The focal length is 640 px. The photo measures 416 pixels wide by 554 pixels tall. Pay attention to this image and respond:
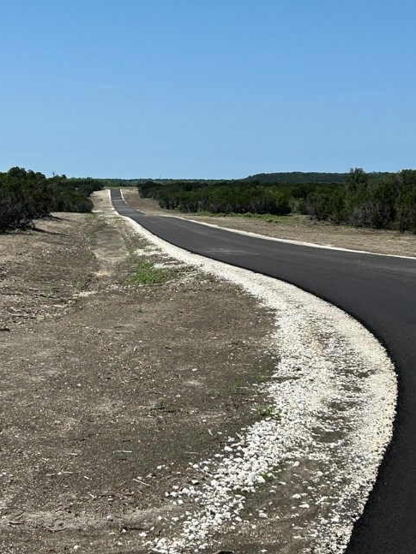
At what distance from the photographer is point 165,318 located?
42.8 feet

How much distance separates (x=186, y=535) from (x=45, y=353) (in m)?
5.65

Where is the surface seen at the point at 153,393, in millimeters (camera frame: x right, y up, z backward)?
(-668, -1443, -7880)

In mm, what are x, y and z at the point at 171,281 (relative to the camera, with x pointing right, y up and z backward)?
(-1115, -130, -19280)

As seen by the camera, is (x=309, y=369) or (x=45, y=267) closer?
(x=309, y=369)

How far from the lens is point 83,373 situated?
8.68 metres

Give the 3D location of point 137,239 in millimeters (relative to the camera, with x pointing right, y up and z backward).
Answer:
(-4088, 2194, -37070)

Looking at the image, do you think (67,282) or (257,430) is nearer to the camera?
(257,430)

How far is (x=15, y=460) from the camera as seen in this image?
19.1ft

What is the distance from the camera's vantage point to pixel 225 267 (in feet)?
71.8

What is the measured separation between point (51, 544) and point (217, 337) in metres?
6.85

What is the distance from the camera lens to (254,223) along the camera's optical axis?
54243mm

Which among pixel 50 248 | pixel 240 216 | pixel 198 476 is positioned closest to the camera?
pixel 198 476

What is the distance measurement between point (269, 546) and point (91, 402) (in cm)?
352

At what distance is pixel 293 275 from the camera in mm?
19487

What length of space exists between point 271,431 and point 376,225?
1658 inches

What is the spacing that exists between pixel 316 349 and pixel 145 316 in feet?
14.6

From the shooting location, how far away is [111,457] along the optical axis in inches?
234

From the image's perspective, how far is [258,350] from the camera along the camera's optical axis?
10151mm

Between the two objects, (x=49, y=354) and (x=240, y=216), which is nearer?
(x=49, y=354)

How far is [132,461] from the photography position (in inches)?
231

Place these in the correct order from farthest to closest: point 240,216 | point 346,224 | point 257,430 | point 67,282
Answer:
point 240,216
point 346,224
point 67,282
point 257,430

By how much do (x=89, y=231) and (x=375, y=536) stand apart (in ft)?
139
